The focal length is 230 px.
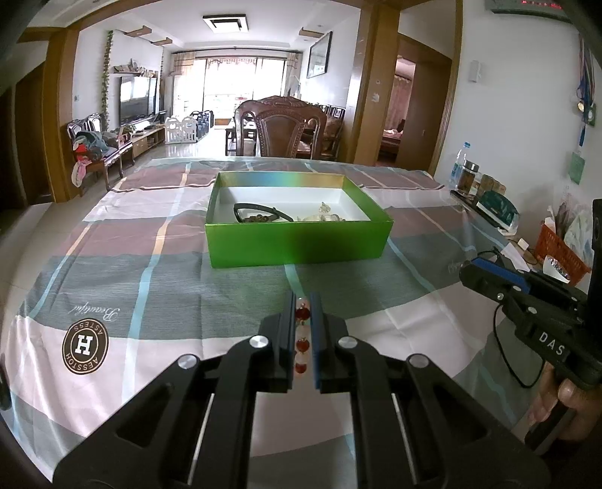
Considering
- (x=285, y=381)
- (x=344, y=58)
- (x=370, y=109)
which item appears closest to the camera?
(x=285, y=381)

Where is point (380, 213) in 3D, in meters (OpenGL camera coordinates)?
(0.134, 0.042, -0.375)

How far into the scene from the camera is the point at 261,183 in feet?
1.520

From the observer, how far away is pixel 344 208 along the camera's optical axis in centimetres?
50.2

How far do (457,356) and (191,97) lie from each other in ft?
20.663

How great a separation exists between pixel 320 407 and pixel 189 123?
5.028 metres

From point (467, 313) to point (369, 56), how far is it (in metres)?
2.444

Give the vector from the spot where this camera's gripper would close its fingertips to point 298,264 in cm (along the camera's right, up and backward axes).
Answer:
(-0.5, -0.3, -21.1)

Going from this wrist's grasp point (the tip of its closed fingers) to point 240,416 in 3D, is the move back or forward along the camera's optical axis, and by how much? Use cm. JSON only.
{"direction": "back", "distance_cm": 8.4}

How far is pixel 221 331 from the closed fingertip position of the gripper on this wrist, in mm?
150

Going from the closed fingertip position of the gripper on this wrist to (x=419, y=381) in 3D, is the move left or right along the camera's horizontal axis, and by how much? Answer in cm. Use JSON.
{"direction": "right", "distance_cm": 3.7}

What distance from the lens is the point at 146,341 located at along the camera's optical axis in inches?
7.69

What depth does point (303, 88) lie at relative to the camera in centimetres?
448.5

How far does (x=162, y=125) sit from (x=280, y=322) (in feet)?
17.527

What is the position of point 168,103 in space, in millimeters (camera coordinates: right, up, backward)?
(-3264, 3329, -4268)

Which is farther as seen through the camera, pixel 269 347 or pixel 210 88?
pixel 210 88

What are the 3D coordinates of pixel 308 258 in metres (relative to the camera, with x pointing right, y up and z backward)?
(0.010, -0.029, -0.341)

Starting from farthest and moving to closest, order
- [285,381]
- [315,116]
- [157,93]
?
[157,93]
[315,116]
[285,381]

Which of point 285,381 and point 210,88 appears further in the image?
point 210,88

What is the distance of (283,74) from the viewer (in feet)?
15.587

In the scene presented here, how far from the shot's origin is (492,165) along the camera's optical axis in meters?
0.752

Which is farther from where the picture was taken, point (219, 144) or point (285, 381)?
point (219, 144)

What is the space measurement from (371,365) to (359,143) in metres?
2.468

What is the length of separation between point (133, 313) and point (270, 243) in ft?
0.679

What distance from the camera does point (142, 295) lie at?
0.806ft

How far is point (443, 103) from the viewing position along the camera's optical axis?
231.0 centimetres

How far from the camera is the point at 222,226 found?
0.905 ft
